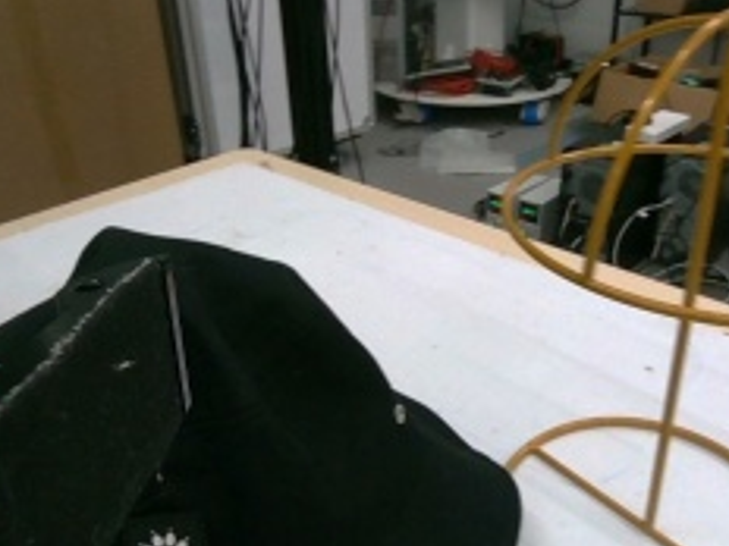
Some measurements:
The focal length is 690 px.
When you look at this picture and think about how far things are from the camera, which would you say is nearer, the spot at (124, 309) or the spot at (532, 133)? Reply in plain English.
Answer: Depth-wise, of the spot at (124, 309) and the spot at (532, 133), the nearer is the spot at (124, 309).
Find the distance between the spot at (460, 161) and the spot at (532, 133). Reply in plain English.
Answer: The distance of the spot at (460, 161) from the spot at (532, 133) is about 49 cm.
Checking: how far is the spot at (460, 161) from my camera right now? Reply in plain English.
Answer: The camera sees the spot at (460, 161) at a depth of 272 cm.
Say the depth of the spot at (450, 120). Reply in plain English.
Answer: The range from the camera to the spot at (450, 120) is 324 cm.
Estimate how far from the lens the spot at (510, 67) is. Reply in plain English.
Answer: Relative to the camera, the spot at (510, 67) sits at a depth of 313 cm.
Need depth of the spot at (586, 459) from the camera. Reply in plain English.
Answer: Looking through the camera, the spot at (586, 459) is about 39 cm away.
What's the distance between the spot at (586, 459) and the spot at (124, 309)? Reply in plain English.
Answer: The segment joining the spot at (586, 459) and the spot at (124, 309) has a length of 36 cm.
